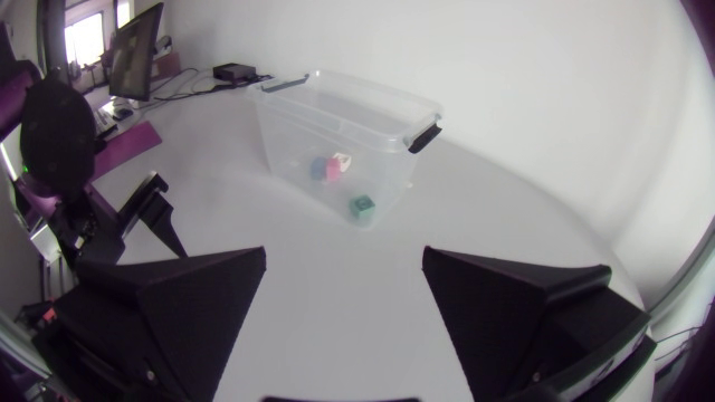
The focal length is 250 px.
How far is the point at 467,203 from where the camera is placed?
46.6cm

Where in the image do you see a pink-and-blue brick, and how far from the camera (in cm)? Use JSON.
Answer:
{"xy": [331, 168], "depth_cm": 35.9}

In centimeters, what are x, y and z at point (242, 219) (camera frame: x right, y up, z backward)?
(-17.0, -5.1, -38.9)

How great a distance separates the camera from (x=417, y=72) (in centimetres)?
64.1

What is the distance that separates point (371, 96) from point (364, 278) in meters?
0.310

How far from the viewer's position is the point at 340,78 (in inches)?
18.16

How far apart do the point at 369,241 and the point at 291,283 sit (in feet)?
0.436

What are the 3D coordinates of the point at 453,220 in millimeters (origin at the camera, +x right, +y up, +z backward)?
(190, -58, -427)

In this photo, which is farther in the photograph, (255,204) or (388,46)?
(388,46)

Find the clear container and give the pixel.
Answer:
[348,117]

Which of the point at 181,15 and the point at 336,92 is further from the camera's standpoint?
the point at 181,15

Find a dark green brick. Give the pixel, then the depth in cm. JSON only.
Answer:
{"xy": [362, 209], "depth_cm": 37.1}

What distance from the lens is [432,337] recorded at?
261 millimetres

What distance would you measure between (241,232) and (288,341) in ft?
0.608

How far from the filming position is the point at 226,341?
0.065 metres

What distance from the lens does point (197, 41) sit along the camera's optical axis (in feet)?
4.430

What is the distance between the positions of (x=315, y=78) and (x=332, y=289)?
0.398 meters

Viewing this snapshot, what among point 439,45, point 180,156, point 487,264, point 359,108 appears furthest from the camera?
point 439,45

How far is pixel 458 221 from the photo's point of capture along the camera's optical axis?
42.5 centimetres

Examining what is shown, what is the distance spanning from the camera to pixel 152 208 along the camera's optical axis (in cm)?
18.0
